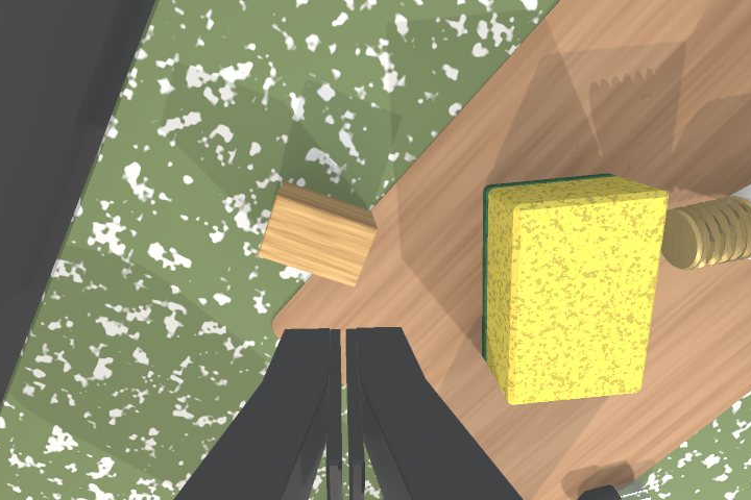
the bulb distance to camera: 17.8 centimetres
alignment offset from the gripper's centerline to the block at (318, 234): left: 0.9 centimetres; up: 0.1 centimetres
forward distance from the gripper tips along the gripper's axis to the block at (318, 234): 7.9 centimetres
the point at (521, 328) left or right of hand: right
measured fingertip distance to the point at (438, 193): 11.7 centimetres
